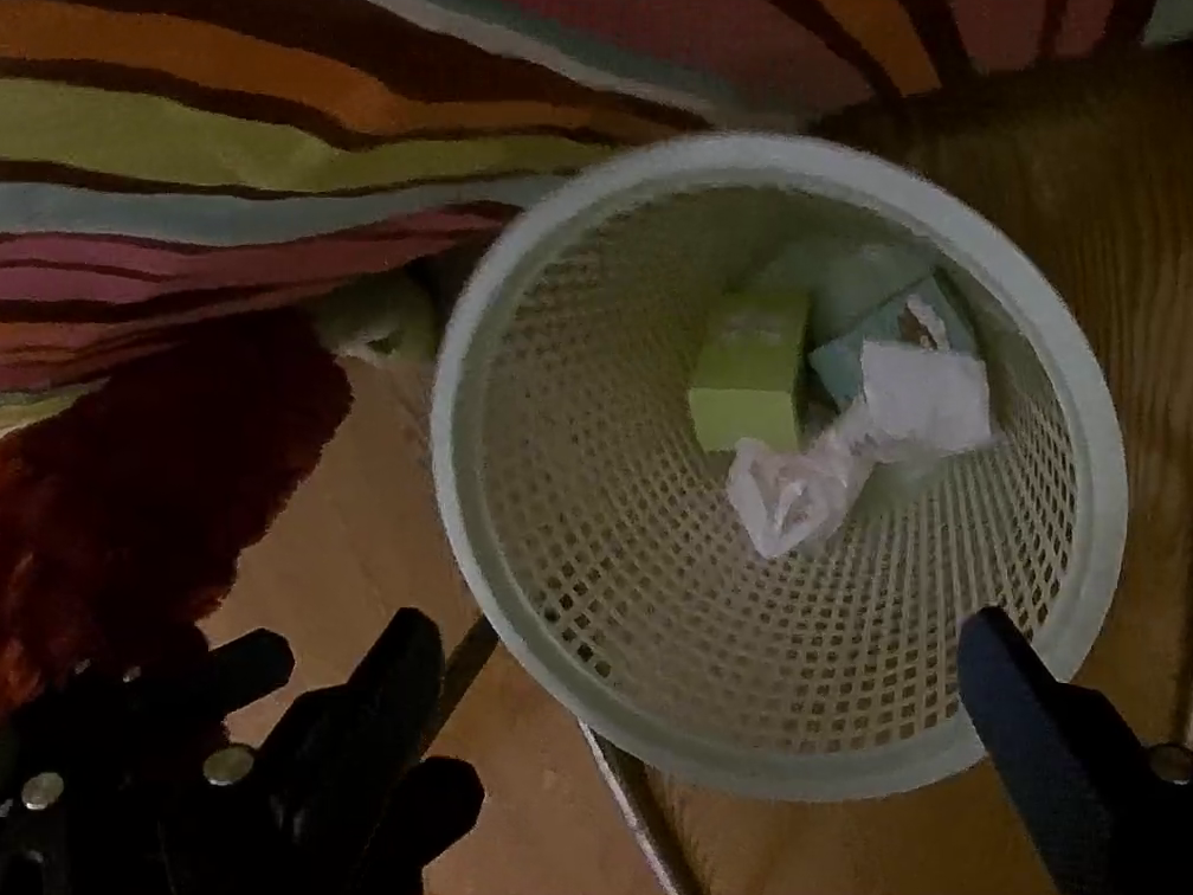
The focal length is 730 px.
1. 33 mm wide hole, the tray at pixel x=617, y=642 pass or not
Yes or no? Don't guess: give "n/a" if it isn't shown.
n/a
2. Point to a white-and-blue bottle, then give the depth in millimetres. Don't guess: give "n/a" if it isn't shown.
n/a
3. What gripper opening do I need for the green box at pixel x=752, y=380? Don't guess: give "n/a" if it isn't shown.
58 mm
